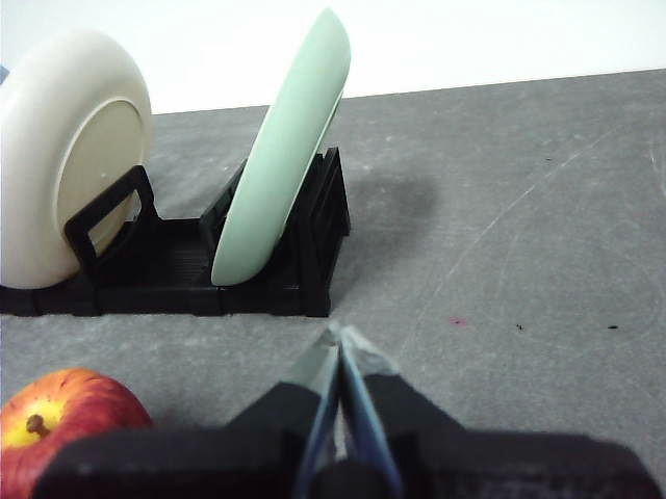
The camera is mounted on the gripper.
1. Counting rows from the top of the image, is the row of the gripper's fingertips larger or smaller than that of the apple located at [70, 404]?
smaller
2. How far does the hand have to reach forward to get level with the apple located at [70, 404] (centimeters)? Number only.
4.8
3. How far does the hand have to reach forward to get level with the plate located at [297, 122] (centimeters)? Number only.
13.1
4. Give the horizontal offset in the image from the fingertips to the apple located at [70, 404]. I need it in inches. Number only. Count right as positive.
-4.5
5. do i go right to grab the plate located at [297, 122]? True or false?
false
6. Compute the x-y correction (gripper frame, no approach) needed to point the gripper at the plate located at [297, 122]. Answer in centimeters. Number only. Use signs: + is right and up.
[-2.2, 4.6]
